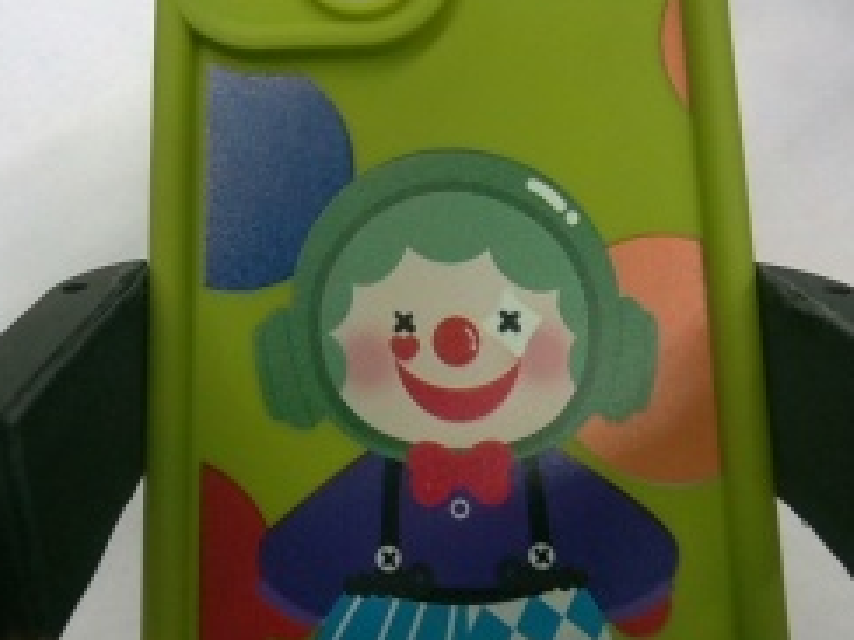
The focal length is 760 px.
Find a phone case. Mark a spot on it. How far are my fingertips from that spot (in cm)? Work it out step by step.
Where the fingertips would meet: at (446, 302), depth ≈ 11.4 cm
Phone case: at (460, 470), depth ≈ 8.4 cm
Forward = object depth - fingertip depth = 8.4 - 11.4 = -3.0 cm
Right of the fingertips ≈ -0.1 cm
Down from the fingertips ≈ 1.7 cm
Distance = √(forward² + right² + down²) = √((-3.0)² + (-0.1)² + 1.7²) = 3.4 cm
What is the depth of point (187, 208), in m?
0.088
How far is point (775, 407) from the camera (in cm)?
8.5
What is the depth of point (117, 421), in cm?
7.9
